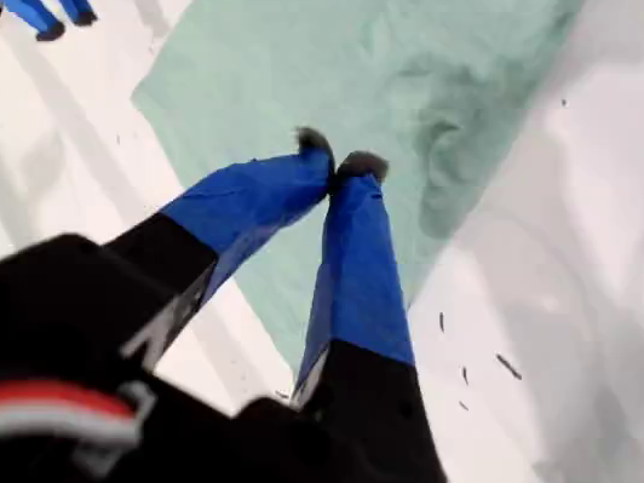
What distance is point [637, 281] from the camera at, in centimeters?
Close to 28 cm.
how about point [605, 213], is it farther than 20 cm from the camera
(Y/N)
Y.
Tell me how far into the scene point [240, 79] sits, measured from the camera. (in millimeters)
Point [240, 79] sits about 426 mm away.
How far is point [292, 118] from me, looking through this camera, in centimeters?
That's 40 cm.
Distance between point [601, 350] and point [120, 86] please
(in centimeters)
~44 cm
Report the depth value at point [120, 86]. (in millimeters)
Depth: 527 mm.
